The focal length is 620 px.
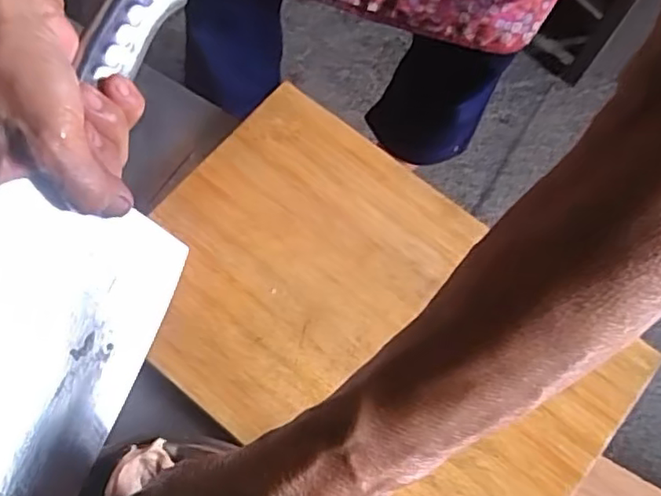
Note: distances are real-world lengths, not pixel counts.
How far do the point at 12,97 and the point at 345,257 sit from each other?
0.798 feet

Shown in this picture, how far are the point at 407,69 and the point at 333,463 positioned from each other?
24.21 inches

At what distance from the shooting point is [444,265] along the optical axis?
17.88 inches

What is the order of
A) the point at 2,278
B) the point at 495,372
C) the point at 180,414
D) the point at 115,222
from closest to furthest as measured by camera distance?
the point at 495,372 < the point at 2,278 < the point at 115,222 < the point at 180,414

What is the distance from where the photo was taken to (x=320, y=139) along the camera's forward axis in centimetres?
47.4

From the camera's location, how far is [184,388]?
38.5 centimetres

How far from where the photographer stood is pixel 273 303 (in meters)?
0.42

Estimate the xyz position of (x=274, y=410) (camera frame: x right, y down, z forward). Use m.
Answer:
(-0.036, 0.105, 0.391)

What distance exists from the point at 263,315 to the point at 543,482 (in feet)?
0.67

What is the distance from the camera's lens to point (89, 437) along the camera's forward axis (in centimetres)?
29.7

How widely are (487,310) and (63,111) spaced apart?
7.53 inches

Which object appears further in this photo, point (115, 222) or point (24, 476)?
point (115, 222)

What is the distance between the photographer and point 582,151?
0.23m

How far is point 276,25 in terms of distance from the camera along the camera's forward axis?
0.75 metres

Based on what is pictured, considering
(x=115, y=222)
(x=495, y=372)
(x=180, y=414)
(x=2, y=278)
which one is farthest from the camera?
(x=180, y=414)

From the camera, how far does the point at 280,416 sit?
0.39 meters

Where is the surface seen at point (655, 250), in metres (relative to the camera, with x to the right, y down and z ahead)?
(0.094, 0.002, 0.196)

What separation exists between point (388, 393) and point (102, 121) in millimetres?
186

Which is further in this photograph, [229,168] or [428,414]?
[229,168]

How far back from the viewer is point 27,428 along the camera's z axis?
27.6cm

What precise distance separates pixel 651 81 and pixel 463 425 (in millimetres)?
124

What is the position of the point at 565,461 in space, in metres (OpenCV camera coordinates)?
(0.147, 0.135, 0.402)

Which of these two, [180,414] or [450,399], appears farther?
[180,414]
